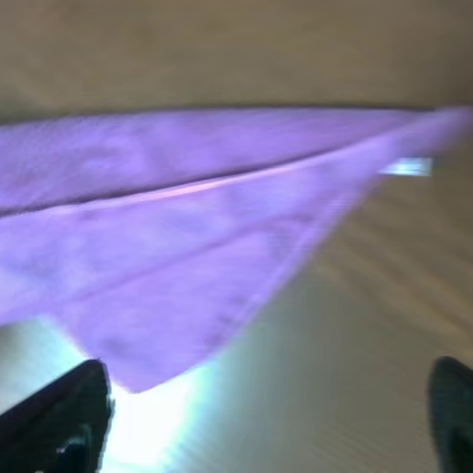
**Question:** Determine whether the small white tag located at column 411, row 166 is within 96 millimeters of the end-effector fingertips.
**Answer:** no

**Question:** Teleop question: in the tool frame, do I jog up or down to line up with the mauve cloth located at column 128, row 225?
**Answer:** down

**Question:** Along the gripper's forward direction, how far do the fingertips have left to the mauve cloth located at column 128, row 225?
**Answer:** 0.182 meters

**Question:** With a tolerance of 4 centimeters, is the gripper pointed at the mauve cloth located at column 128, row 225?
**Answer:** no

